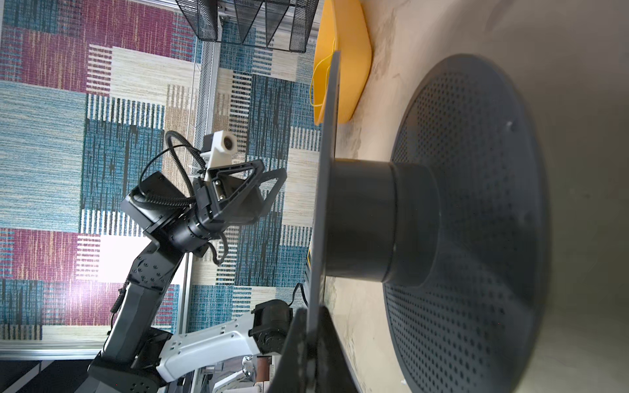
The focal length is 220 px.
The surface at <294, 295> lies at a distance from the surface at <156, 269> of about 20.7 in.
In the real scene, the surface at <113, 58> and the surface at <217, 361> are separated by 33.0 in, point to point.
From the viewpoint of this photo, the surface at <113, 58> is 26.3 in away.
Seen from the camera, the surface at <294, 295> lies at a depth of 30.7 in.
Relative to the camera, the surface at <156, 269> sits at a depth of 13.5 in.
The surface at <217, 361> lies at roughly 16.8 in from the camera.
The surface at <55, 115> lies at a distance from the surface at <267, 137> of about 24.2 in.
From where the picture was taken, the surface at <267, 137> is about 29.8 in away.
